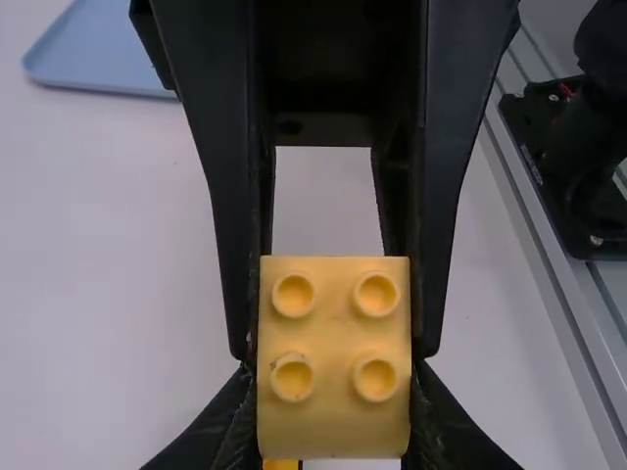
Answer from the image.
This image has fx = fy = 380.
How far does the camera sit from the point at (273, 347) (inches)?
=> 3in.
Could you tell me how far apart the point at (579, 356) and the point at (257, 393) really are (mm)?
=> 298mm.
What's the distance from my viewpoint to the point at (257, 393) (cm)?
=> 8cm.
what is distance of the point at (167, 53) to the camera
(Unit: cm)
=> 7cm.
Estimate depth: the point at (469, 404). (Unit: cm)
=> 26cm.
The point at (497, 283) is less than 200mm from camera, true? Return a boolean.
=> False
